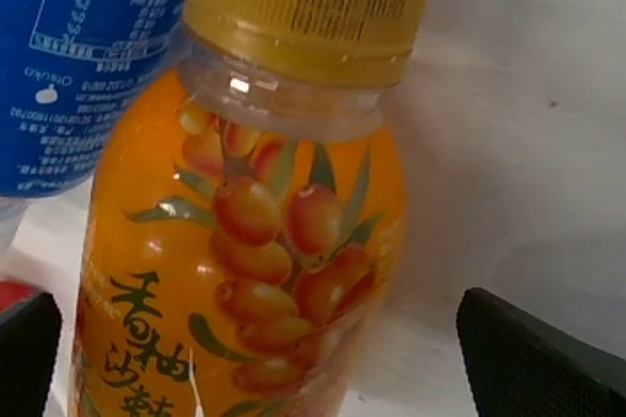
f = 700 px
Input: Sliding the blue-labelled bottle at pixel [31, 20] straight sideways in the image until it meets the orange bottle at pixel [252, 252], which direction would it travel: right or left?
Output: right
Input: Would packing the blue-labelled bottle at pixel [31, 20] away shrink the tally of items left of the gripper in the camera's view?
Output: yes
